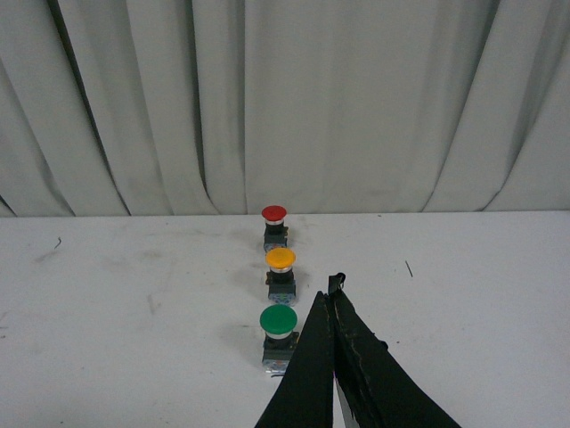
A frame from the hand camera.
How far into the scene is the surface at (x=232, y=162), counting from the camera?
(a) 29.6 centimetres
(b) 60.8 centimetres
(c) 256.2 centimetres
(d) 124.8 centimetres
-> b
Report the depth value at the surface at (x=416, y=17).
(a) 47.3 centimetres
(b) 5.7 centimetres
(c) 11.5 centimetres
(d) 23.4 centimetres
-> a
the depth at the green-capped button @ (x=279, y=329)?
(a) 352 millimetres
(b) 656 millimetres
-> a
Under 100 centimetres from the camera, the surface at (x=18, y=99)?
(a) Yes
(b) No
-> a
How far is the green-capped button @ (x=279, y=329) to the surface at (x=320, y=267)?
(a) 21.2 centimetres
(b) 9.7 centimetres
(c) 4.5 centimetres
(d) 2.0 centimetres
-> a
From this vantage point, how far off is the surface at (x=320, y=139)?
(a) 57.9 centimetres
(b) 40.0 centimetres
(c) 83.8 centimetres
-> a
